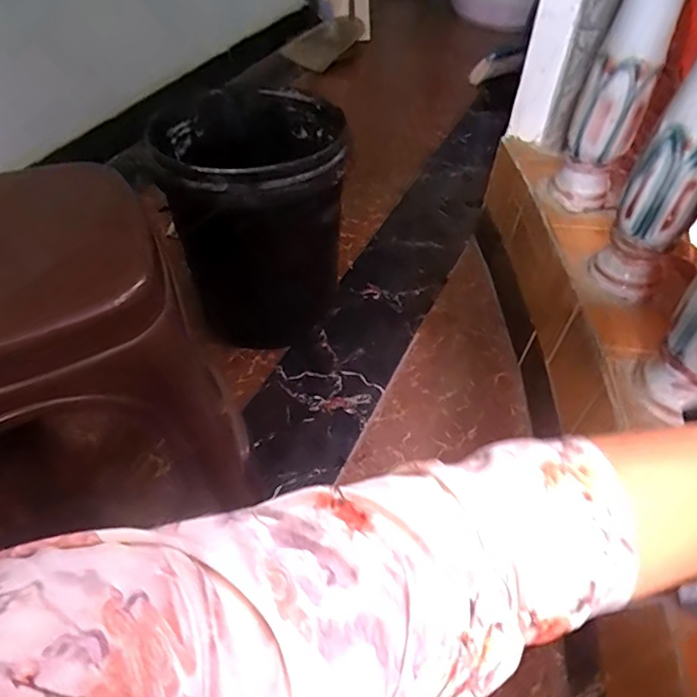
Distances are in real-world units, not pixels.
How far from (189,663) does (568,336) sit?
769 mm

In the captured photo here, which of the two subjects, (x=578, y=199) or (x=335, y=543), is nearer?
(x=335, y=543)

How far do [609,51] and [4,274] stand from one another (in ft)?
2.734

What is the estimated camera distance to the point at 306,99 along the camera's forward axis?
0.938 meters

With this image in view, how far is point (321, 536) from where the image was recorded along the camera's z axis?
20.5 centimetres

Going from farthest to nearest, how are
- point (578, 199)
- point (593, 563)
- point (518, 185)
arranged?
point (518, 185), point (578, 199), point (593, 563)

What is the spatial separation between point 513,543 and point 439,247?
1031mm

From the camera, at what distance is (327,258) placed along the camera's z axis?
3.127ft

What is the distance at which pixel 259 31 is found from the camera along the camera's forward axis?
5.801ft

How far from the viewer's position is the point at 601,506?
0.241 meters

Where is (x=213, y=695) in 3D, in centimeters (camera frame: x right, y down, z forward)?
(-3.7, 9.5, 15.0)

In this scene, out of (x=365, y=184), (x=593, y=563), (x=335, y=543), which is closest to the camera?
(x=335, y=543)

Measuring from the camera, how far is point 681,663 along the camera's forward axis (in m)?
0.461

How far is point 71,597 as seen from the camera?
5.83 inches

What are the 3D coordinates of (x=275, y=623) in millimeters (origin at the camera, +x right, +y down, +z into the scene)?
(-23, 86, 171)

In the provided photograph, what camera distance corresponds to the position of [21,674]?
0.418 feet

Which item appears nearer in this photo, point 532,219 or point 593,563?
point 593,563

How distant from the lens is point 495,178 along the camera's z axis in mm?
1112

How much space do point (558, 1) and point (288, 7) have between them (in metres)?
1.356

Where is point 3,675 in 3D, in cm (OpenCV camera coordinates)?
(-7.9, 7.5, 12.5)

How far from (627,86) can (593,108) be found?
2.14 inches

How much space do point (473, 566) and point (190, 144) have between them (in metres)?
0.873

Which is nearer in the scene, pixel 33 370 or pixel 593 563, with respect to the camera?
pixel 593 563
